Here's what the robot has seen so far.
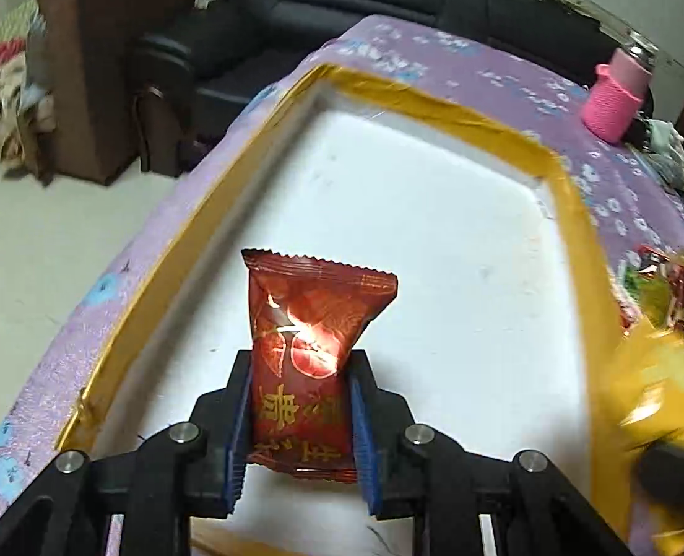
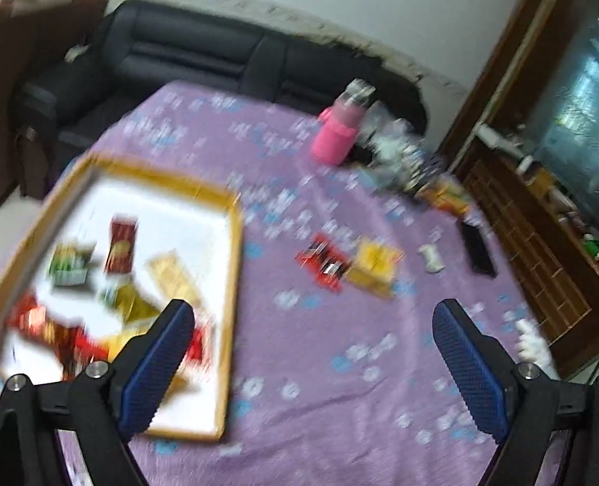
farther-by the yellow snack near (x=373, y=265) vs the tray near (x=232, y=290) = 14.6 centimetres
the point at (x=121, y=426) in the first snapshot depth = 12.0 centimetres
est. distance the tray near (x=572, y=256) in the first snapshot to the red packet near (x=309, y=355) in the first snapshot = 23.1 centimetres
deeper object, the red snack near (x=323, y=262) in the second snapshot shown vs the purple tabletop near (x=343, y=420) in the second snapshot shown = the red snack
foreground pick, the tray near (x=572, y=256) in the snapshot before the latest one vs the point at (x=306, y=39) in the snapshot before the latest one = the tray near (x=572, y=256) in the snapshot before the latest one
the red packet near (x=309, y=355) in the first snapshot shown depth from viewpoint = 9.7 centimetres
